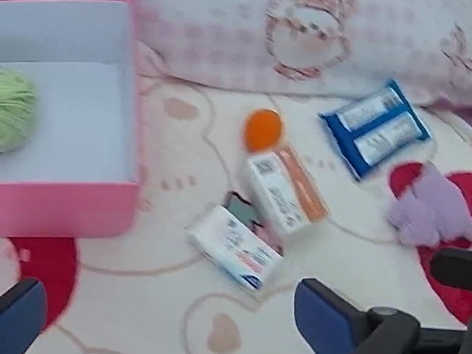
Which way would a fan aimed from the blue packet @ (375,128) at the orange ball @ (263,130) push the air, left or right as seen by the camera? left
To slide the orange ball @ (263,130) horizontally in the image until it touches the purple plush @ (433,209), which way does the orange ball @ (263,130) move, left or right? right
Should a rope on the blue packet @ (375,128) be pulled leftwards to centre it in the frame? yes
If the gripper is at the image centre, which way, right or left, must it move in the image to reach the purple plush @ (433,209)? right
